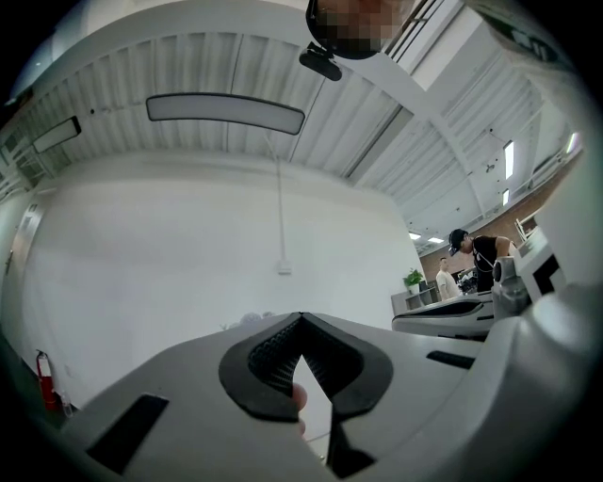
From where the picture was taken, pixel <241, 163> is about 1319 mm away.
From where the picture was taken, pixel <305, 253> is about 1097 mm away.
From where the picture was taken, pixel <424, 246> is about 5151 mm away.
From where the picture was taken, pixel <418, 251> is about 5502 mm away.
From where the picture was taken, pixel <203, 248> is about 837 mm away.
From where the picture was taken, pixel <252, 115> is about 780 mm away.
